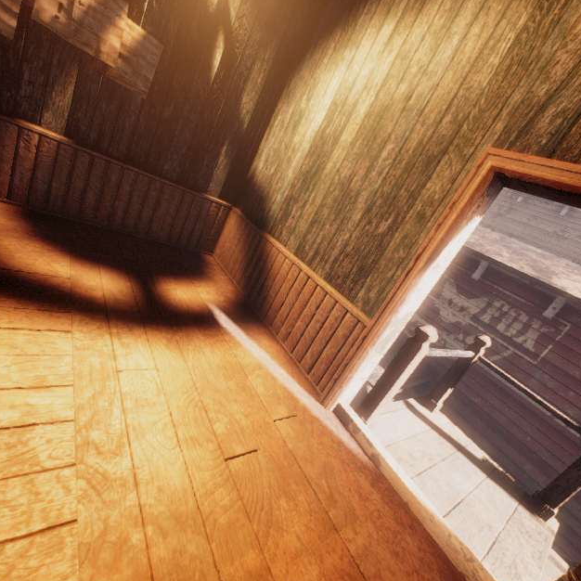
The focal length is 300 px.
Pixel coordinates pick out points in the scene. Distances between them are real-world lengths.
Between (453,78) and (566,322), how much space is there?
5.96 m

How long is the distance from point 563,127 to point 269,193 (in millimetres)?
2861

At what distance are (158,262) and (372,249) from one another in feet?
8.33

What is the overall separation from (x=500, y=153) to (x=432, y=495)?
2.68 meters

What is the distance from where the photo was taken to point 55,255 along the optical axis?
2717 millimetres

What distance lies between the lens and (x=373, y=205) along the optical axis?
2.68 meters

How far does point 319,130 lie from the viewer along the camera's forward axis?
3370mm

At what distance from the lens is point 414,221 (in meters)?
2.37

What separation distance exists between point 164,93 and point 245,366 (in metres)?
3.18

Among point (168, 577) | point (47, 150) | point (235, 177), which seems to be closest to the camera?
point (168, 577)

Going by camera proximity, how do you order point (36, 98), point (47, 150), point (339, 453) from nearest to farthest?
1. point (339, 453)
2. point (36, 98)
3. point (47, 150)

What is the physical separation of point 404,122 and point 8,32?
3.52m

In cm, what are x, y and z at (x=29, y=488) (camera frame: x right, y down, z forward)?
(-107, 81, 120)

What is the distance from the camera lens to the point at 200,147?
3857 millimetres

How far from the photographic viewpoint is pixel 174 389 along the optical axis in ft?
6.60

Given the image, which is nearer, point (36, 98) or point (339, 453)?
point (339, 453)

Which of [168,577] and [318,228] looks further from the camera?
[318,228]

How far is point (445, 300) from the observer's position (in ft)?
24.9

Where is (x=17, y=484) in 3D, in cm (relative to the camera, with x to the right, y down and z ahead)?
(-111, 79, 120)

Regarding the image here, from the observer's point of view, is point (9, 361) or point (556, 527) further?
point (556, 527)

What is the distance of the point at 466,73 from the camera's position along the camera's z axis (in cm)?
225

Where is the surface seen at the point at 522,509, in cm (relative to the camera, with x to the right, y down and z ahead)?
(230, 216, 295)

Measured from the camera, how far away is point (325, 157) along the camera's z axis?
3.24 metres
